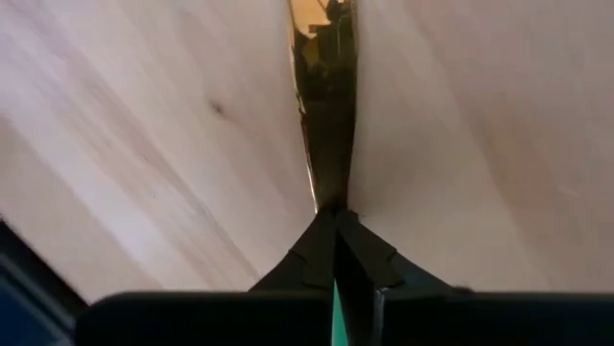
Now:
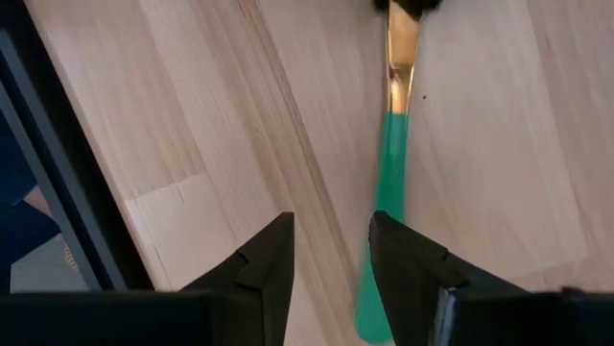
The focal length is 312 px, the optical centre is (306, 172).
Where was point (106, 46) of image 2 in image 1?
[36, 201]
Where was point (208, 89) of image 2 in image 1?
[141, 227]
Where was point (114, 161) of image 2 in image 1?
[88, 292]
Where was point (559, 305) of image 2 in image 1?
on the gripper
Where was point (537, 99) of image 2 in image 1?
[495, 196]
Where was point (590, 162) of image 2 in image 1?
[570, 253]
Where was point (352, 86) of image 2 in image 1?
[278, 209]
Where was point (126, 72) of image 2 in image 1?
[63, 221]
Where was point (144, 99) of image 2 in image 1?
[89, 241]
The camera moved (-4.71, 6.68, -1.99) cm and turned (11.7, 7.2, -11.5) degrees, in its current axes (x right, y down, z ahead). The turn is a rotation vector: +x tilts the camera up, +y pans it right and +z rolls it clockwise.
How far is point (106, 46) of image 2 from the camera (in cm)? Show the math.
In image 1: (36, 201)
Lens distortion: small
Without the rotation = (36, 201) rotated by (-11.7, -7.2, 11.5) degrees = (-57, 207)
Shift in x = -57 - 106 = -163 px
Pixels from centre = -57 - 306 = -363 px
Depth = (focal length * move right - pixels from centre * move ahead) / shift = (312 * (-4.71) - (-363) * (-1.99)) / (-163) = (-1469.52 - 722.37) / (-163) = -2191.89 / (-163) = 13.4 cm
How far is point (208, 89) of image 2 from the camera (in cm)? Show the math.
In image 1: (141, 227)
Lens distortion: small
Without the rotation = (141, 227) rotated by (-11.7, -7.2, 11.5) degrees = (61, 259)
Shift in y = 259 - 89 = 170 px
Pixels from centre = 259 - 172 = 87 px
Depth = (focal length * move down - pixels from centre * move ahead) / shift = (312 * 6.68 - 87 * (-1.99)) / 170 = (2084.16 - (-173.13)) / 170 = 2257.29 / 170 = 13.3 cm
